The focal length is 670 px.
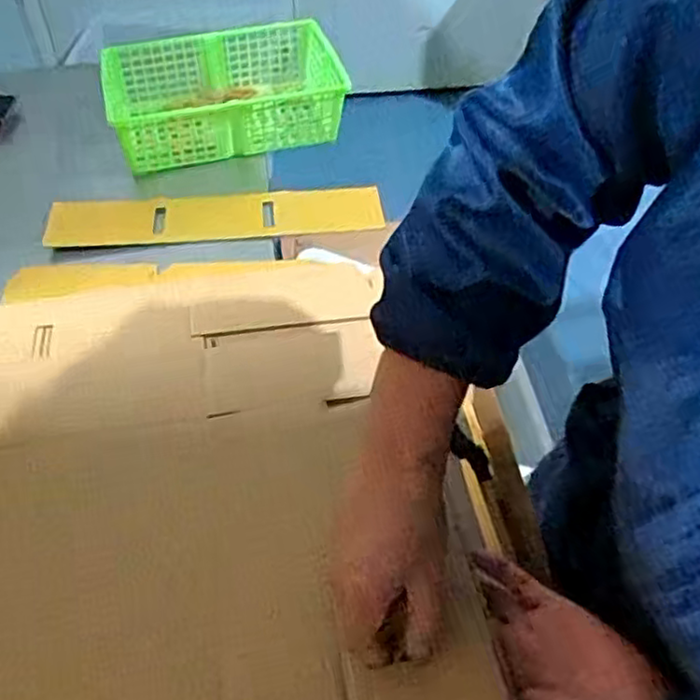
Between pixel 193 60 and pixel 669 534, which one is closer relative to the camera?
pixel 669 534

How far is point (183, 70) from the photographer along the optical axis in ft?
3.188

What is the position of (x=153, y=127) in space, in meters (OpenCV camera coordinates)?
(-0.260, -0.294, 0.835)

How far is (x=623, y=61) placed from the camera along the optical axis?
31.1 cm

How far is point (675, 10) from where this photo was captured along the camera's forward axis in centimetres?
26.9

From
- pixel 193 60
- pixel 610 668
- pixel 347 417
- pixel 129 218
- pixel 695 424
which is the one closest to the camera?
pixel 695 424

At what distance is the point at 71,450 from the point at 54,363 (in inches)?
3.76

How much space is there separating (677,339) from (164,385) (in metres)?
0.417

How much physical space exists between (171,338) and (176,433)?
98 millimetres

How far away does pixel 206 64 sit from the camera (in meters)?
0.982

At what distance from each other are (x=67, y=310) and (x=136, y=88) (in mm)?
494

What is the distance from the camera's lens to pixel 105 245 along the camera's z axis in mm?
810

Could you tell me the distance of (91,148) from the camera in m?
0.981

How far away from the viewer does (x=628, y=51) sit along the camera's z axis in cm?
30.6

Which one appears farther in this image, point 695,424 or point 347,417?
point 347,417

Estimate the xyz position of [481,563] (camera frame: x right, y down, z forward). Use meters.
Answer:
(0.083, 0.139, 0.481)

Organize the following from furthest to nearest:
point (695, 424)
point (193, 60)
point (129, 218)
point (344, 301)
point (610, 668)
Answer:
point (193, 60) > point (129, 218) > point (344, 301) > point (610, 668) > point (695, 424)

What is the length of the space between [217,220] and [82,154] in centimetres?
29.7

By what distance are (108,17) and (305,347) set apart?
5.631 ft

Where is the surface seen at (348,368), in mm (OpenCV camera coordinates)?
(-4, 14, 595)

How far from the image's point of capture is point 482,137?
394 mm

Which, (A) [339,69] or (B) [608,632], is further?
(A) [339,69]

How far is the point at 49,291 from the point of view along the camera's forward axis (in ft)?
2.482
